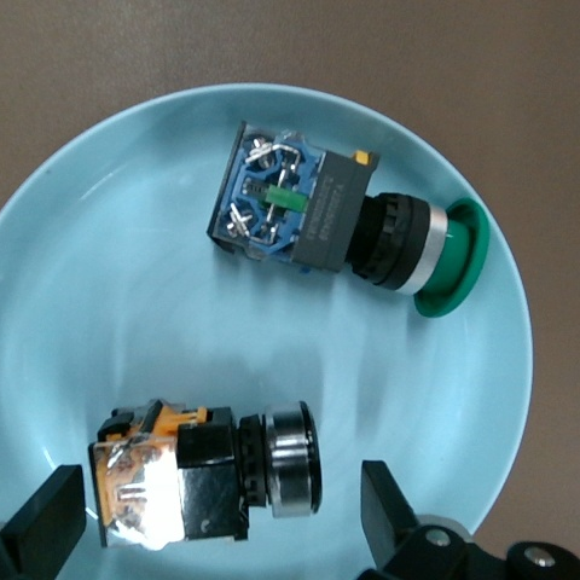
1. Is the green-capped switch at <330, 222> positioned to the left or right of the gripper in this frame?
I'm going with right.
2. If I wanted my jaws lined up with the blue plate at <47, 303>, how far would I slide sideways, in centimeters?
About 5.7 centimeters left.
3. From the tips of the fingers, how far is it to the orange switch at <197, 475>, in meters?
Around 0.035 meters to the orange switch at <197, 475>.
